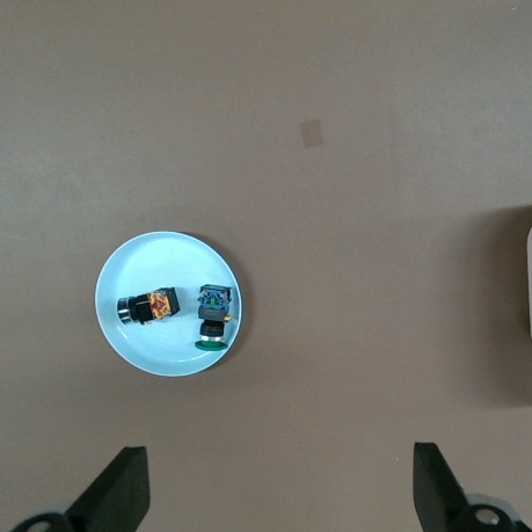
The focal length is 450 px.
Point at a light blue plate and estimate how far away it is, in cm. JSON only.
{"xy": [158, 260], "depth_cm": 56.2}
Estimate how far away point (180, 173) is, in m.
0.546
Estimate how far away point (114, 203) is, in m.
0.556
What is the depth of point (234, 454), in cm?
60.6
